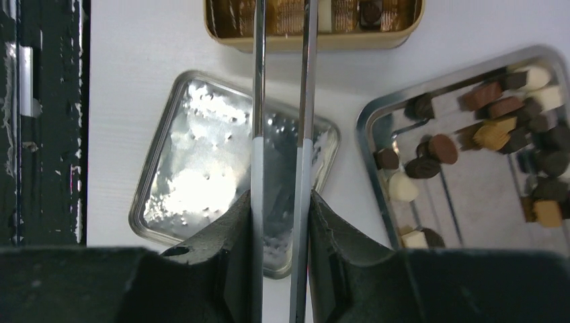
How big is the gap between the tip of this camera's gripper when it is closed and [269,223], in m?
0.177

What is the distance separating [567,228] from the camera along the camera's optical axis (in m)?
0.354

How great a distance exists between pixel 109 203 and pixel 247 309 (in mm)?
274

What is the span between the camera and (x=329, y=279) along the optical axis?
2.60 inches

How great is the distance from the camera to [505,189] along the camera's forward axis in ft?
1.125

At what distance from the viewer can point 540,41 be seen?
1.106 ft

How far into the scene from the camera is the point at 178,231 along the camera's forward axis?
31.6cm

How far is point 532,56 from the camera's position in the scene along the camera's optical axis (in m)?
0.326

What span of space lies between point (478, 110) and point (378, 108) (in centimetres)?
12.4

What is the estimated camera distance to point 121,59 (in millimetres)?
302

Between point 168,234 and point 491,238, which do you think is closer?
point 168,234

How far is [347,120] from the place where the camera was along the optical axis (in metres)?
0.324

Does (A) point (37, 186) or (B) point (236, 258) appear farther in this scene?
(A) point (37, 186)

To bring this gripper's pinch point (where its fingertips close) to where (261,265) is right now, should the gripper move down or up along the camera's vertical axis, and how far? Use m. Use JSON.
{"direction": "down", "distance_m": 0.024}

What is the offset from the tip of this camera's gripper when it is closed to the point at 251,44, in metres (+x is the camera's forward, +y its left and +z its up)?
(0.117, 0.028, 0.125)

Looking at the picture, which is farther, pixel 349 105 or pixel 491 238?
pixel 491 238

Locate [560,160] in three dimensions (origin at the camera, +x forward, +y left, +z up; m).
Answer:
(0.325, -0.312, 0.002)

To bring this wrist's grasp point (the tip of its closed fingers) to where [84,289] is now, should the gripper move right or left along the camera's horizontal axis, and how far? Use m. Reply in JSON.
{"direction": "left", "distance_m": 0.020}

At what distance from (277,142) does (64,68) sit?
0.766 ft

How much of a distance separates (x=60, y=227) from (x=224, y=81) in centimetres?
23.5

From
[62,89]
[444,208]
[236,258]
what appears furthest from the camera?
[444,208]

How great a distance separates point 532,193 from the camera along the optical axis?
346 millimetres

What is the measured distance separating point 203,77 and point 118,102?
9.3cm

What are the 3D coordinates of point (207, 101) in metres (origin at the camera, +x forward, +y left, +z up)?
(0.310, 0.081, 0.065)

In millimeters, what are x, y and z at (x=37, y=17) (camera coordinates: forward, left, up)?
(292, 249, 146)

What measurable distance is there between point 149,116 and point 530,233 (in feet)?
1.522

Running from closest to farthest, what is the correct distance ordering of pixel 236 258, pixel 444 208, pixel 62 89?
pixel 236 258, pixel 62 89, pixel 444 208
